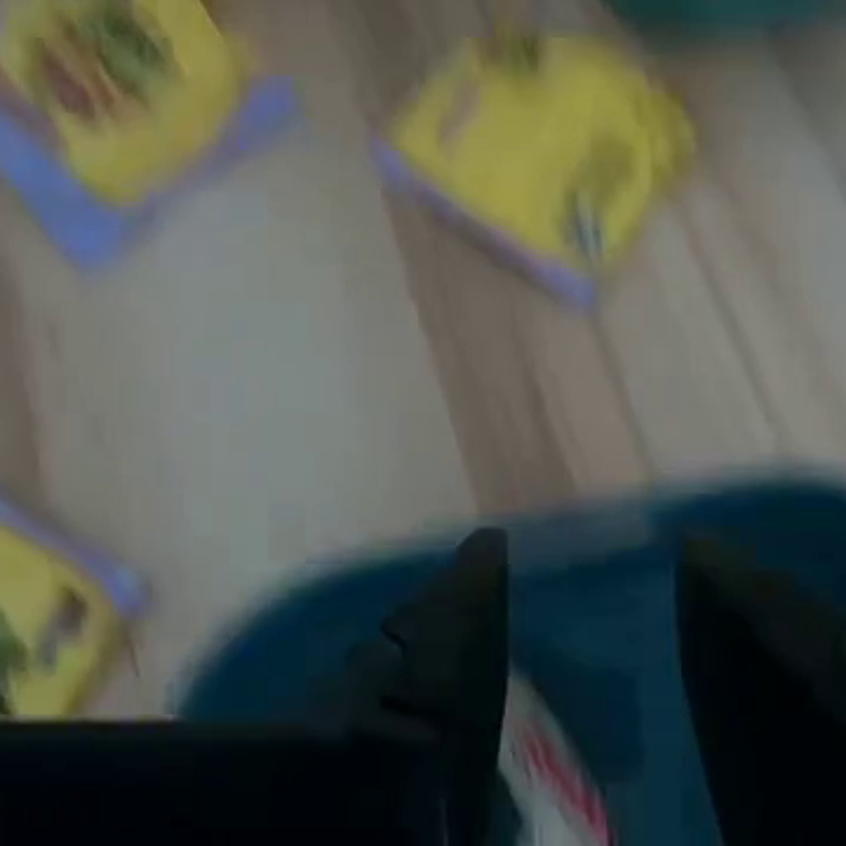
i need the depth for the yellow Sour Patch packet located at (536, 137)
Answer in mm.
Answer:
231mm
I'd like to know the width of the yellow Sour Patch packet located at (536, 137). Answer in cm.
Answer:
7.9cm
